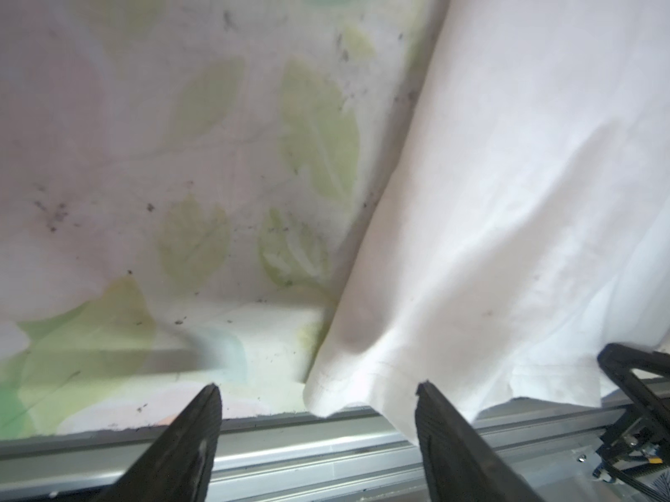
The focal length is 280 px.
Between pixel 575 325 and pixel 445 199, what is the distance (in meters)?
0.14

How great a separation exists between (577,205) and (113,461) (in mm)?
209

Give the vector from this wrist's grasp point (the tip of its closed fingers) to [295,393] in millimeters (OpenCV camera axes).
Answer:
(-12, 11, 32)

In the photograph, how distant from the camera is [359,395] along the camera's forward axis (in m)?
0.13

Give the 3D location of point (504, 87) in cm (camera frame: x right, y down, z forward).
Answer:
(4.9, -4.5, 8.4)

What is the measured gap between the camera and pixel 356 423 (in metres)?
0.16

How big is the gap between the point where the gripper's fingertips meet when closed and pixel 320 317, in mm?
28

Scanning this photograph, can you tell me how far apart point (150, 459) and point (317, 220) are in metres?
0.07

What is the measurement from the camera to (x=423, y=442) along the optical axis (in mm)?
93

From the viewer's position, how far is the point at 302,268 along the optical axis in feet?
0.32

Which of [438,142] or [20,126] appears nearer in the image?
[20,126]

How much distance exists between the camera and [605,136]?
0.338ft

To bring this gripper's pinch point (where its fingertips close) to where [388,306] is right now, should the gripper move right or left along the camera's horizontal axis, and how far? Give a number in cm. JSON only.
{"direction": "right", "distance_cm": 2.6}

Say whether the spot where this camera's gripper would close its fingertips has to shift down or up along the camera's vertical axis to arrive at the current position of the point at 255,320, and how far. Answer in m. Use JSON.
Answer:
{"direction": "up", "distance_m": 0.025}

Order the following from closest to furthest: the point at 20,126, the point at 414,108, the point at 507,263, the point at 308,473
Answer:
the point at 20,126
the point at 414,108
the point at 507,263
the point at 308,473

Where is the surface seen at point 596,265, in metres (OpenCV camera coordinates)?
(0.118, 0.006, 0.134)

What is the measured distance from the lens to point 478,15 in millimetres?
74

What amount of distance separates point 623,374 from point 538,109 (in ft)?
0.67

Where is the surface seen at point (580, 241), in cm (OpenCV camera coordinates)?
(10.4, -0.4, 12.5)

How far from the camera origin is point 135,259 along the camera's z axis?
0.255 feet

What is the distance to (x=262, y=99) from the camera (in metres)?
0.07

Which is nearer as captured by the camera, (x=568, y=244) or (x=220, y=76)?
(x=220, y=76)

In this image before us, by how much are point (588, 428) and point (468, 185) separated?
0.33 metres

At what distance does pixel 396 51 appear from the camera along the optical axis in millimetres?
74

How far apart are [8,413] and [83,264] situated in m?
0.06

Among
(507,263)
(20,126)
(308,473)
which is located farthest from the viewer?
(308,473)

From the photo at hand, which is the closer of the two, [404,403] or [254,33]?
[254,33]
